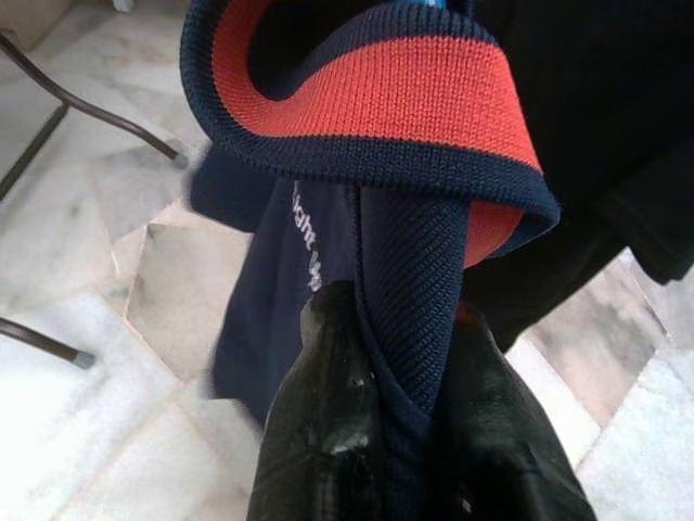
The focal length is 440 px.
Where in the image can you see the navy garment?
(293, 293)

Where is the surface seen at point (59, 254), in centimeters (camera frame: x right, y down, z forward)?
(-55.1, -0.9, 81.7)

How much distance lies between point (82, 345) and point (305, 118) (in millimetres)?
828

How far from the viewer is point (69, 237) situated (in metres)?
0.837

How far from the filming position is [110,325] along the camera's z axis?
0.764 m

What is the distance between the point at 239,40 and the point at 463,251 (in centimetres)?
5.3

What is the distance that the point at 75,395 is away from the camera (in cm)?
70.3

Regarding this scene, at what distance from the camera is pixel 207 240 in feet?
2.870

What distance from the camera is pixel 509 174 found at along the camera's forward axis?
6.0cm

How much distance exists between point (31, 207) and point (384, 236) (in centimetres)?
102.3

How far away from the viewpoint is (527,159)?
6.3cm

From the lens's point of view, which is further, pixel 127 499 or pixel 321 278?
pixel 127 499

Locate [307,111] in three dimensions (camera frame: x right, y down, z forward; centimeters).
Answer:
(-0.7, -2.3, 6.8)

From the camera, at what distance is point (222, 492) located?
663 mm

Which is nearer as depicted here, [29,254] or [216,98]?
[216,98]

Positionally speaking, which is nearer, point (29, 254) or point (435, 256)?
point (435, 256)

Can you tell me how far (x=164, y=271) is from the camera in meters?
0.828

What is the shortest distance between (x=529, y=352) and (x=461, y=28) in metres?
0.900
